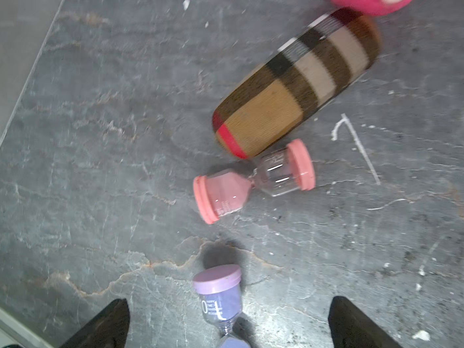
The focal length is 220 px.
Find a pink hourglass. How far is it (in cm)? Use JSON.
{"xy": [283, 172], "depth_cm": 18.7}
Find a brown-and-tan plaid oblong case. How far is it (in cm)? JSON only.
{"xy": [320, 61], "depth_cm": 18.2}
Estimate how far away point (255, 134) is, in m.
0.189
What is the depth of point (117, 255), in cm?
24.0
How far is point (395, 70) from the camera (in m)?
0.208
